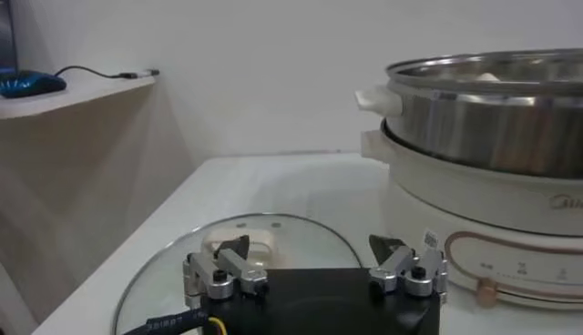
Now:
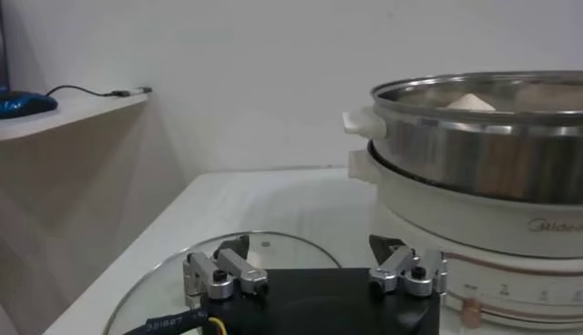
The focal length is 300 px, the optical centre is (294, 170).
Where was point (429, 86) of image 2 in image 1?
[445, 66]
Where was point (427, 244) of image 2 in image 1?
[440, 224]
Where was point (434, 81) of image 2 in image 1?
[450, 61]
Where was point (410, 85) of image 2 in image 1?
[425, 65]
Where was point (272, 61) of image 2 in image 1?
[282, 43]
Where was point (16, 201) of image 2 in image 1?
[27, 184]
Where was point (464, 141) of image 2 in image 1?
[483, 115]
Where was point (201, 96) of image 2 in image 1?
[209, 78]
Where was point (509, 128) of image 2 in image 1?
[532, 100]
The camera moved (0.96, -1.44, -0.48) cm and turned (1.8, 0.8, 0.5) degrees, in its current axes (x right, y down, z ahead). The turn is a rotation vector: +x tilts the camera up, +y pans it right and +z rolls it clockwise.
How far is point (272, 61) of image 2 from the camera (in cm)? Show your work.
Match in image 1: (282, 43)
Lens distortion: small
Without the rotation = (282, 43) rotated by (-1.8, -0.8, -0.5) degrees = (277, 54)
Shift in y = 54 − 61 = -7 px, too small to triangulate
Depth ≈ 65.3 cm
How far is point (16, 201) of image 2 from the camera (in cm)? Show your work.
Match in image 1: (27, 184)
Lens distortion: small
Without the rotation = (27, 184) rotated by (-1.8, -0.8, -0.5) degrees = (19, 196)
Shift in y = 196 − 201 = -5 px, too small to triangulate
Depth ≈ 85.3 cm
